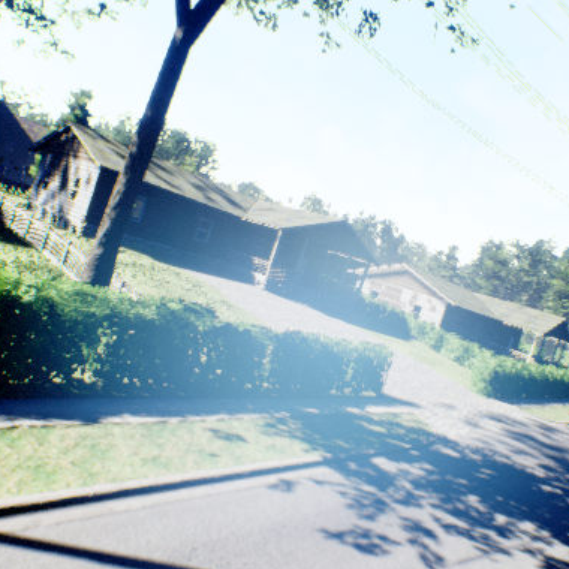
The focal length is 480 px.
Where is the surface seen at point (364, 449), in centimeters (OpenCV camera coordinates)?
(200, 402, 1142)

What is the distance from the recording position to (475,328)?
156ft

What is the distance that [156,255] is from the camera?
1313 inches

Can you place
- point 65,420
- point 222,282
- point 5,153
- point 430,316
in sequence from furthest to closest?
point 5,153
point 430,316
point 222,282
point 65,420

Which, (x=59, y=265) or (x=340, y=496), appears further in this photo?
(x=59, y=265)

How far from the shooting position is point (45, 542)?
597 cm

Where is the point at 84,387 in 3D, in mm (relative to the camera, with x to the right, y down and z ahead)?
(-3836, 2033, 10104)

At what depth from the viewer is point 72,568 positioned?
5.66 meters

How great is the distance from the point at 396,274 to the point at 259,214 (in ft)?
50.3

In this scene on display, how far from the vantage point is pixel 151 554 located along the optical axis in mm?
6160

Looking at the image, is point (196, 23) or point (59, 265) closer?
point (196, 23)

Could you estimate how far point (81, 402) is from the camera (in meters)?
9.89

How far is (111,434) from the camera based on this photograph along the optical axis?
347 inches

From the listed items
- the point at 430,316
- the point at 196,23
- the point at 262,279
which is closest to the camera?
the point at 196,23

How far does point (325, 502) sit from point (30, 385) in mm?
5944

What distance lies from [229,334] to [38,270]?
952 cm

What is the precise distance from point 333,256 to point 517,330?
23229 mm

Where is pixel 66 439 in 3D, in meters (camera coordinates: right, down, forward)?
(-3.41, 2.50, 8.26)

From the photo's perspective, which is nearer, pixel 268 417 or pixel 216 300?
pixel 268 417

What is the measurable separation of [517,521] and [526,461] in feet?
18.1

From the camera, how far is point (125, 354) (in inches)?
418

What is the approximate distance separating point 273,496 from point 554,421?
822 inches

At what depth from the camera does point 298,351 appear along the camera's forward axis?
14147mm
